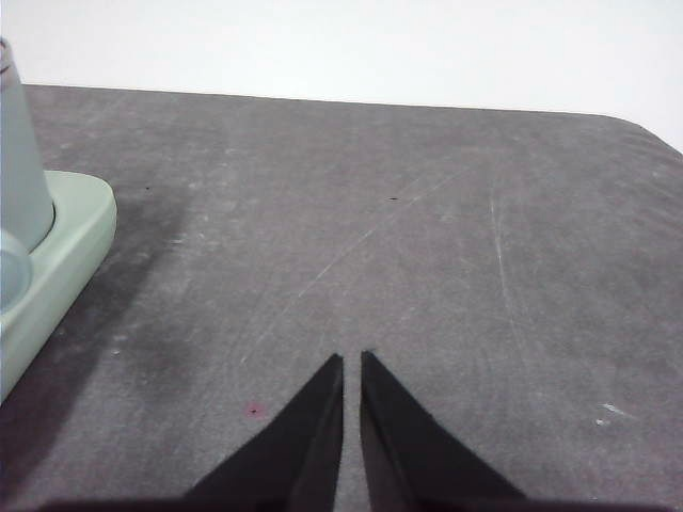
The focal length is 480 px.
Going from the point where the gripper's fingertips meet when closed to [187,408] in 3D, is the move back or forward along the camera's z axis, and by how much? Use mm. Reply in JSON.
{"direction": "forward", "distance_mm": 124}

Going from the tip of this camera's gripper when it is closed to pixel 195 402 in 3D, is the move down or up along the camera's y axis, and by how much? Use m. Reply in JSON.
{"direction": "down", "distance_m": 0.047}

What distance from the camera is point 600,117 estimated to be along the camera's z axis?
0.707 m

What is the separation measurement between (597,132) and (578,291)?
39.2 centimetres

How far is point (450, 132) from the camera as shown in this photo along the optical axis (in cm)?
61.3

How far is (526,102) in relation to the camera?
676 millimetres

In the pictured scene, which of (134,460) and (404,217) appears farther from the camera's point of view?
(404,217)

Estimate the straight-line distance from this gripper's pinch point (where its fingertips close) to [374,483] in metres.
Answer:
0.029

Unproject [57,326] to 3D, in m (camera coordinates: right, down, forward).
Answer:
(-0.161, 0.040, 0.265)

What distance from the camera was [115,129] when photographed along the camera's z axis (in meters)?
0.550

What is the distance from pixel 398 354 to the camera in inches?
11.35

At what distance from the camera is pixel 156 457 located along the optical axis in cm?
22.4

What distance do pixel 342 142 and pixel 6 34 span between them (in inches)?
18.99

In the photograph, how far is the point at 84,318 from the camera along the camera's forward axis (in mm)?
295

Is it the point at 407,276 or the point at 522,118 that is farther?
the point at 522,118

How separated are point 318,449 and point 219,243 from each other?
1.013 feet

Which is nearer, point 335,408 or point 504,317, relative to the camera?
point 335,408

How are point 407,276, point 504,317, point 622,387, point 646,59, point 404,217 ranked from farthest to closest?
point 646,59
point 404,217
point 407,276
point 504,317
point 622,387

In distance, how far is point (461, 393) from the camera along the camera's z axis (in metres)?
0.267

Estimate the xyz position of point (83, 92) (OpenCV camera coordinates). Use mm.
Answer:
(-357, -218, 649)

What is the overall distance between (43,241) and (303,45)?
47.5 cm

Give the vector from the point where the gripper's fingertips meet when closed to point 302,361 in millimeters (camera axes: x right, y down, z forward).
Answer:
(-29, 32, 156)

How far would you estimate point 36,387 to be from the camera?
251 millimetres

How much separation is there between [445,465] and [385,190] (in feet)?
1.330

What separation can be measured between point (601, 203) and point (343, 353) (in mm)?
332

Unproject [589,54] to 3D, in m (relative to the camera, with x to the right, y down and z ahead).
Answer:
(0.317, -0.265, 0.640)

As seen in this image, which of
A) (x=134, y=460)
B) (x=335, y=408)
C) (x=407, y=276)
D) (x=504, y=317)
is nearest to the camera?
(x=335, y=408)
